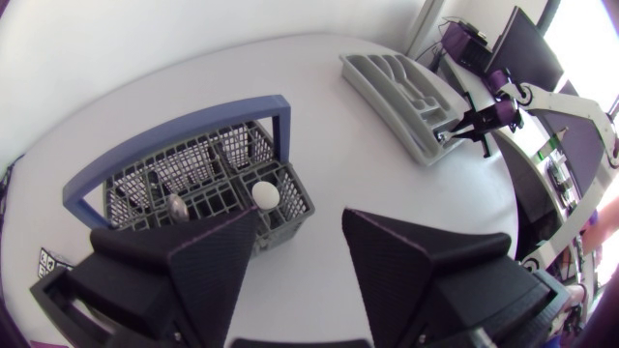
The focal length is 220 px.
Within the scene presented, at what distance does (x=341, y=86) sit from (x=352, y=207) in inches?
12.84

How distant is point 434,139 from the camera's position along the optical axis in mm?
445

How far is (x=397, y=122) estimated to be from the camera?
44.0cm

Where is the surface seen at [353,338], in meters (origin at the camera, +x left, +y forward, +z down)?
(-0.078, 0.234, 0.267)

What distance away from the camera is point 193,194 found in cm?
20.2

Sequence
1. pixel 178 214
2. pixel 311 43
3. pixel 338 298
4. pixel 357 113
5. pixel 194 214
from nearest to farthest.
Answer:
1. pixel 178 214
2. pixel 194 214
3. pixel 338 298
4. pixel 357 113
5. pixel 311 43

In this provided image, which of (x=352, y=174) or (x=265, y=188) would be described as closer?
(x=265, y=188)

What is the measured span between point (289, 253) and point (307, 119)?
0.885 ft

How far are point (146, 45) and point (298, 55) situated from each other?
432 millimetres

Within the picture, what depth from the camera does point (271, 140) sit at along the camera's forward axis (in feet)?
0.835

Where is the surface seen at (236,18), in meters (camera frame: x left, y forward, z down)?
(0.182, 0.518, -0.398)

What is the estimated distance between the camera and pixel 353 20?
77.6 cm

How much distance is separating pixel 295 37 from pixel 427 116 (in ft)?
1.598

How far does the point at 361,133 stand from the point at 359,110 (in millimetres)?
74

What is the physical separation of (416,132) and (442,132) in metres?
0.107

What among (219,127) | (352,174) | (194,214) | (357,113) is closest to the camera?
(219,127)

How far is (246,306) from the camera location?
24.4cm

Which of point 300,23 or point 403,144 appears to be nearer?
point 403,144

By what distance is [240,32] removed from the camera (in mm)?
564

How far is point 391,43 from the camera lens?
1.054 m

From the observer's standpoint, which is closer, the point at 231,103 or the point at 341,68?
the point at 231,103

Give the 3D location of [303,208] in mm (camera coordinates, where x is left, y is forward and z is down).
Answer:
(-3, 225, 53)

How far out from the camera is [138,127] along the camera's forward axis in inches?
14.55
